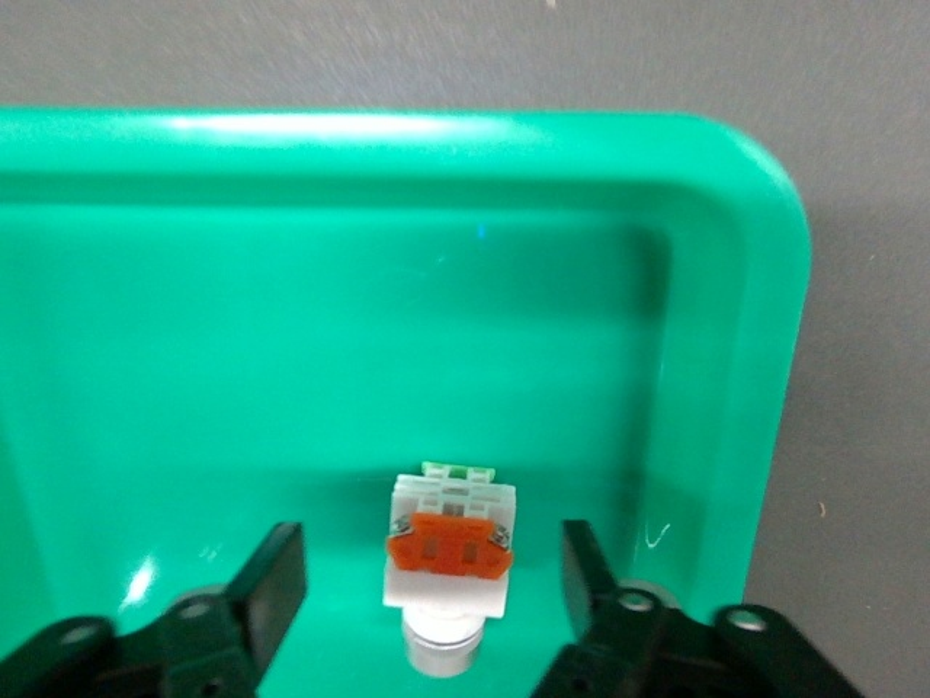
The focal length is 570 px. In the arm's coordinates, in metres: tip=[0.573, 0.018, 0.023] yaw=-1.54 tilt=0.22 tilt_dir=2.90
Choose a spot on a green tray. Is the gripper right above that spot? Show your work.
Green tray: pixel (266, 311)
Spot straight below the gripper: (434, 566)
Error right in the image ≈ -0.052 m
Error up in the image ≈ 0.071 m
Image right, in the arm's axes = (cos(yaw), sin(yaw)) = (cos(-1.54), sin(-1.54)) = (0.031, -1.000)
Image up, in the arm's axes = (-sin(yaw), cos(yaw)) = (1.000, 0.031)
Move = error right · image right + error up · image up = -0.052 · (0.031, -1.000) + 0.071 · (1.000, 0.031) = (0.069, 0.054) m
Goal = tip + move = (0.573, 0.018) + (0.069, 0.054) = (0.642, 0.072) m
Distance to move = √(0.069² + 0.054²) = 0.088 m
Lined up (within 0.02 m)? 0.088 ≥ 0.02, so no
